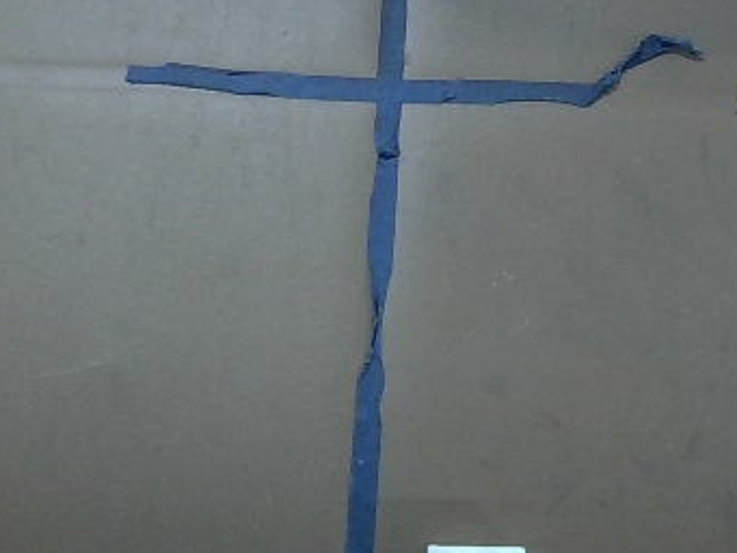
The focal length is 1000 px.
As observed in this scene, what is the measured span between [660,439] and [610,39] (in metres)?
0.154

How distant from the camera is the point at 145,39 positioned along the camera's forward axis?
1.300 feet

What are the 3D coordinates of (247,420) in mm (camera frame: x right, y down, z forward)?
(-42, 51, 358)

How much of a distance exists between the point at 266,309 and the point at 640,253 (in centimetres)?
13.8

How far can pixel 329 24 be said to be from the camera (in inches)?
15.39

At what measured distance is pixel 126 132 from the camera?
388 millimetres

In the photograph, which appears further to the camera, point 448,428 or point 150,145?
point 150,145

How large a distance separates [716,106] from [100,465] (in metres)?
0.261

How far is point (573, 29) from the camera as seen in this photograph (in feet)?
1.253

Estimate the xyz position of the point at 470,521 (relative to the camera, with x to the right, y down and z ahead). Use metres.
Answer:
(0.035, 0.084, 0.343)

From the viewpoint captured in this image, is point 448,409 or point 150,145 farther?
point 150,145

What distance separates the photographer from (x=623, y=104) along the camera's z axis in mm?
373

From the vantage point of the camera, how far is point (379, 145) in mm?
378

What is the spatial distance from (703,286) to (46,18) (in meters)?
0.273

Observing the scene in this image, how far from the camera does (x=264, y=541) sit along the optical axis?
0.348 meters

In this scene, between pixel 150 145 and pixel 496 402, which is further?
pixel 150 145

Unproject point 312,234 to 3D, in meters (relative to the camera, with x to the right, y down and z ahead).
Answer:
(-0.021, -0.016, 0.372)

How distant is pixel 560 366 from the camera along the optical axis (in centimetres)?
35.3

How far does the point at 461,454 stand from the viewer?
34.9 centimetres

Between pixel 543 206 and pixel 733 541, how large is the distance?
0.443ft

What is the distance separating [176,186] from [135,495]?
113 millimetres
